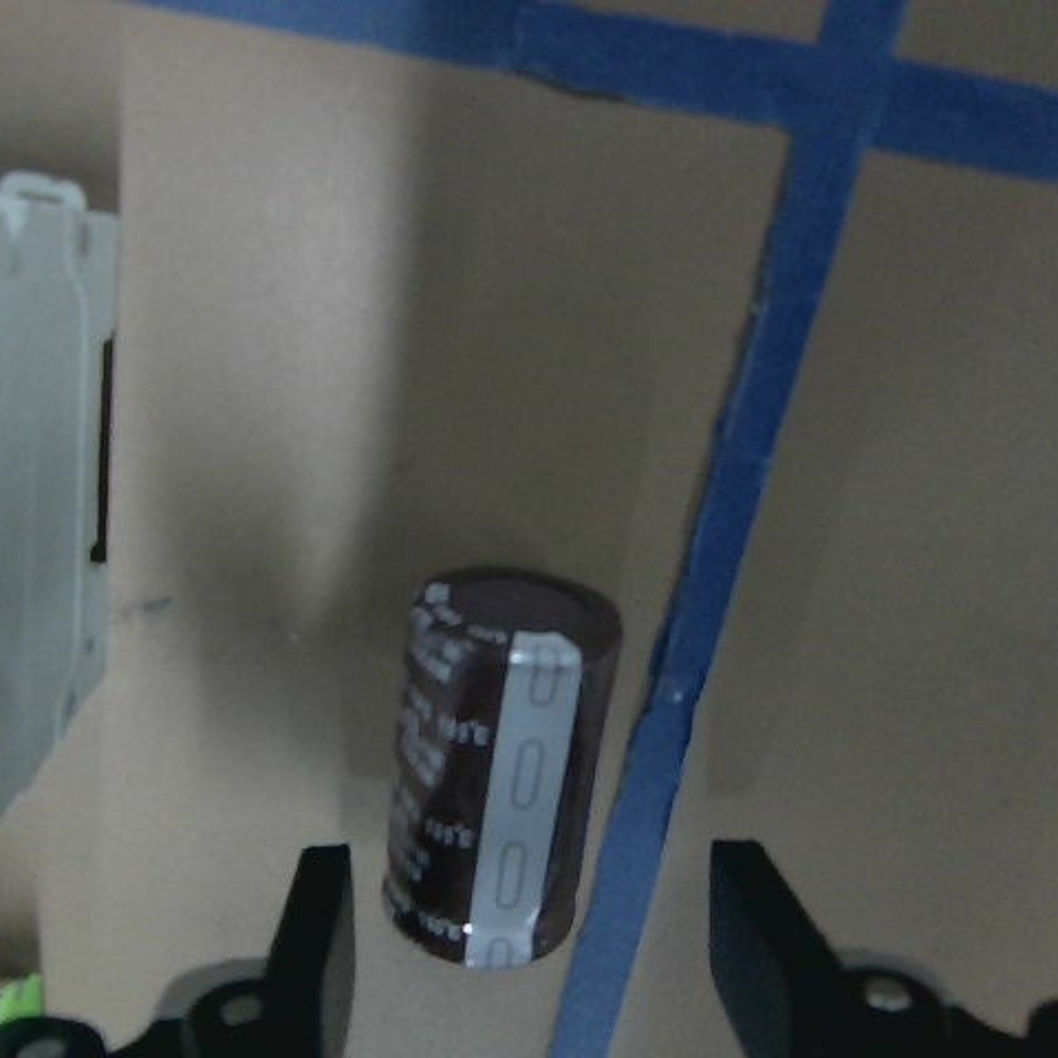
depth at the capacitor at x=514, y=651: 13cm
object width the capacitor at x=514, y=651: 3cm
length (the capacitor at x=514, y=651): 6cm
